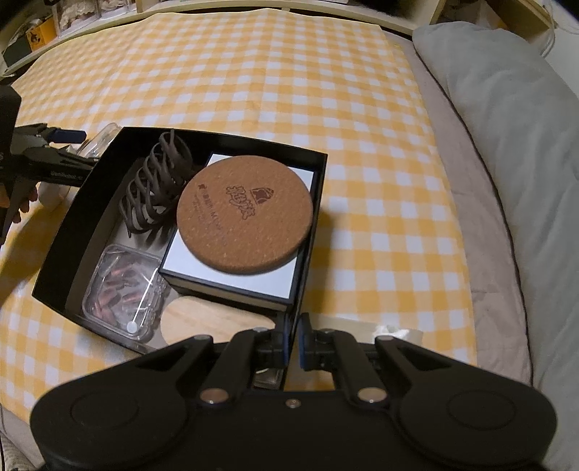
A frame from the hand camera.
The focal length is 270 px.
Which of the two, the wooden disc at (190, 316) or the grey pillow at (491, 80), is further from the camera? Tell me briefly.

The farther one is the grey pillow.

Please work out how wide the cork coaster at (244, 213) is. Tell me briefly.

That'd be about 95 mm.

What's the range from the camera to the black box at (93, 223)? Tell me briefly.

Around 191 mm.

